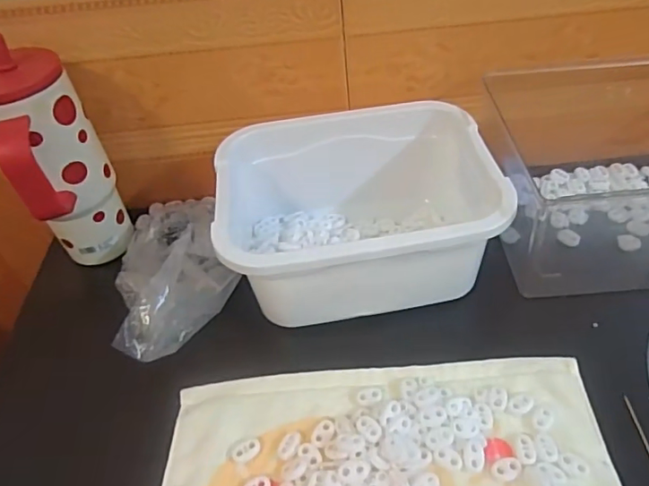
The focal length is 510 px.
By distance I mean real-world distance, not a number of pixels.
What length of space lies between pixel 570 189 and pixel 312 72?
0.32m

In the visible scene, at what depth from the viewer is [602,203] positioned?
21.64 inches

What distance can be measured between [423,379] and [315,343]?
0.469 ft

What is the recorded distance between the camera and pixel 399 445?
38.6cm

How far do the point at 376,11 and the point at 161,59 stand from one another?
219 millimetres

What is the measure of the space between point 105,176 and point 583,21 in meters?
0.51

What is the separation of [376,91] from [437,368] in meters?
0.29

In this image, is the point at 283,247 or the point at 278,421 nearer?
the point at 278,421

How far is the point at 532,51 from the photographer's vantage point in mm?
507

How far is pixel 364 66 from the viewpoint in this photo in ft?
1.70

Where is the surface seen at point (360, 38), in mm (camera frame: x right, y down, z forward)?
(37, -204, 495)

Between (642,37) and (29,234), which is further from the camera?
(29,234)

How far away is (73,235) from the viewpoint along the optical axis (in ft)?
1.78

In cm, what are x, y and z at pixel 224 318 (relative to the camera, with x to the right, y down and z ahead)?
(-14.5, 10.9, 76.9)

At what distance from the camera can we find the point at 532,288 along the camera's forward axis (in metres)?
0.49

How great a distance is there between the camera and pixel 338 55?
50.8 centimetres

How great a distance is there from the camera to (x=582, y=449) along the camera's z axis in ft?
1.26

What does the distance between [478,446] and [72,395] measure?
0.49 meters

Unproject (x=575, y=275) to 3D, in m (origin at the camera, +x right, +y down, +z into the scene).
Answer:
(0.255, 0.032, 0.505)

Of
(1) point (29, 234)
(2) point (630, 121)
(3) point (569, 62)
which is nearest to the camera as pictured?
(3) point (569, 62)

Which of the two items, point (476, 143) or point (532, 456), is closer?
point (532, 456)

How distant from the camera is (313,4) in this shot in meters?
0.47

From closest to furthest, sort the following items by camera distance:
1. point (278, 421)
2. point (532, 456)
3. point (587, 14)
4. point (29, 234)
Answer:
point (532, 456), point (278, 421), point (587, 14), point (29, 234)
